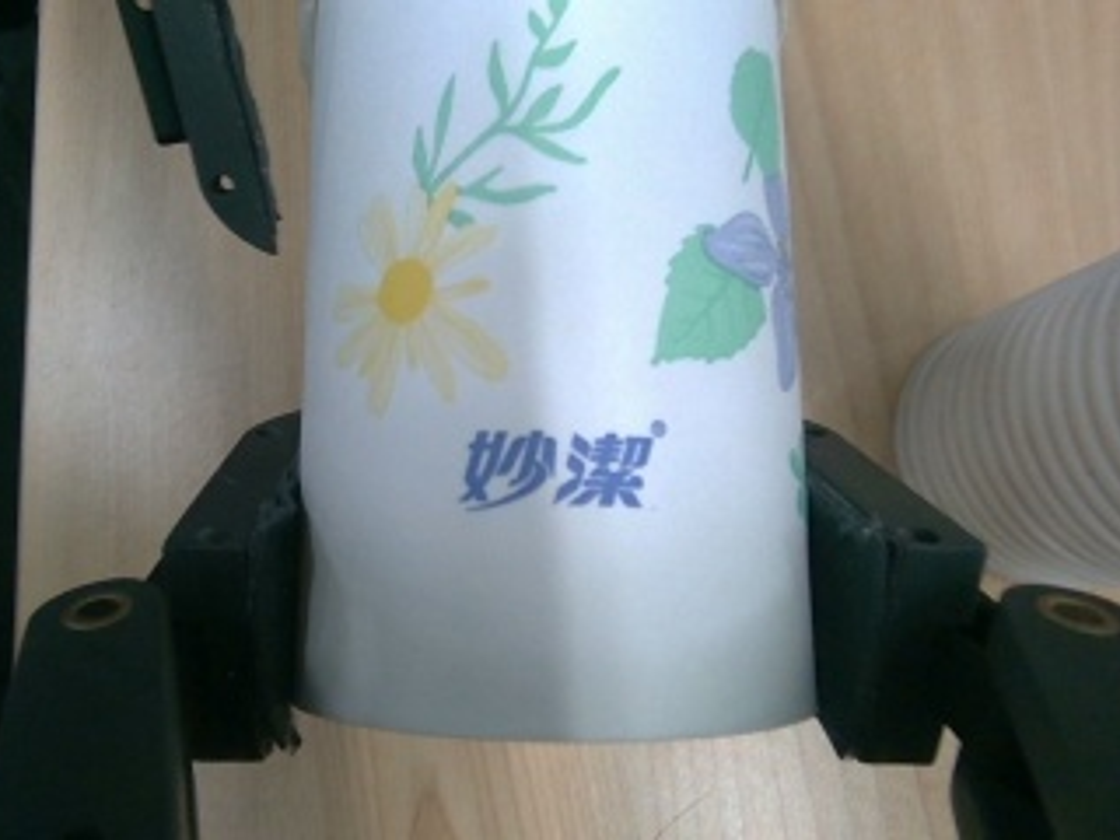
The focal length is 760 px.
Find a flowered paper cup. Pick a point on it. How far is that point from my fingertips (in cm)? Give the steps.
Where the fingertips would meet: at (524, 463), depth ≈ 11.2 cm
Flowered paper cup: at (547, 351), depth ≈ 6.7 cm
Forward = object depth − fingertip depth = 6.7 − 11.2 = -4.5 cm
Right of the fingertips ≈ -0.1 cm
Down from the fingertips ≈ -1.2 cm
Straight-line distance = √(forward² + right² + down²) = √((-4.5)² + (-0.1)² + (-1.2)²) = 4.7 cm
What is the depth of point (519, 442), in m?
0.067
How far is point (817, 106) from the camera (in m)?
0.223
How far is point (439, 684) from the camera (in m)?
0.068
